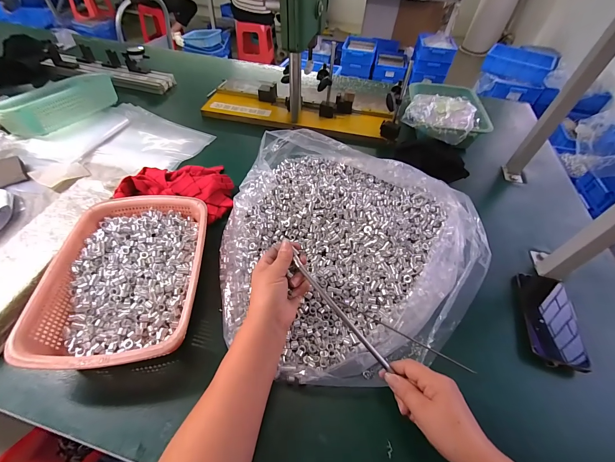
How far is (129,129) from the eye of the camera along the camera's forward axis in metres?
0.757

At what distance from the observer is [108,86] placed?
760mm

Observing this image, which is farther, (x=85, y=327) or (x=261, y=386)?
(x=85, y=327)

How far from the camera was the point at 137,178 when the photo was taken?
1.867 feet

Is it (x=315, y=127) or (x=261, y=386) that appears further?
(x=315, y=127)

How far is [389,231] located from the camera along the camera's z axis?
502 mm

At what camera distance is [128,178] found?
1.842 ft

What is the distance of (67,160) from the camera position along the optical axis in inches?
25.65

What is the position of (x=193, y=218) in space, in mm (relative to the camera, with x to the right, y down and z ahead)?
(-217, -24, 524)

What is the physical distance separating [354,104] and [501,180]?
0.466 meters

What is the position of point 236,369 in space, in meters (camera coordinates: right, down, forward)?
(-0.081, 0.160, 0.319)

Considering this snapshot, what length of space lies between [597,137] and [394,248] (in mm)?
1311

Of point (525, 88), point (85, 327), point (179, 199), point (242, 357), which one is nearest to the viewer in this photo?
point (242, 357)

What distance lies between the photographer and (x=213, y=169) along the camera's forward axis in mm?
647

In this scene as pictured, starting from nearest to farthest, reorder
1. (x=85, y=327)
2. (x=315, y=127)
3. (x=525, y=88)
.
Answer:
(x=85, y=327), (x=315, y=127), (x=525, y=88)

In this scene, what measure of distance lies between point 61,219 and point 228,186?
0.312m

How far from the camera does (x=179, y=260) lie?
0.462 meters

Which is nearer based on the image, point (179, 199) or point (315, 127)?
point (179, 199)

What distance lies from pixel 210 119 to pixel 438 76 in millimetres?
2129

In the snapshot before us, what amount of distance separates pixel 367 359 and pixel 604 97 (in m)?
2.156

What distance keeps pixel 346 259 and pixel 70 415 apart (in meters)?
0.448

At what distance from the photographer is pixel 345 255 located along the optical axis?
514 millimetres

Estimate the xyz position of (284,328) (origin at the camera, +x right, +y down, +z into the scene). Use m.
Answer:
(-0.030, 0.129, 0.366)
